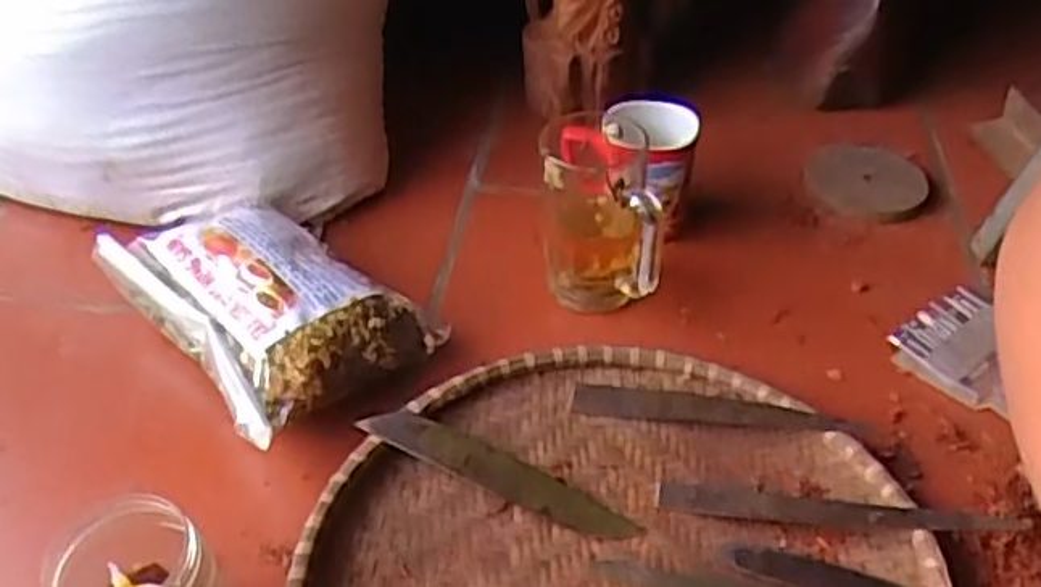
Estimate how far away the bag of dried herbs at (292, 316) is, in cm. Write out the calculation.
Opposite edges: (98, 231), (272, 439)
Real size ≈ 19.1 cm
Apparent size = sqrt((272 - 98)^2 + (439 - 231)^2) = 271 px
Focal length ≈ 970 px
Depth = focal length * real size / apparent size = 970 * 19.1 / 271 = 68.4 cm
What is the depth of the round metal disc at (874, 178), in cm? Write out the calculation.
Opposite edges: (803, 180), (930, 186)
Real size ≈ 10.6 cm
Apparent size = sqrt((930 - 803)^2 + (186 - 180)^2) = 127 px
Depth = focal length * real size / apparent size = 970 * 10.6 / 127 = 81.0 cm
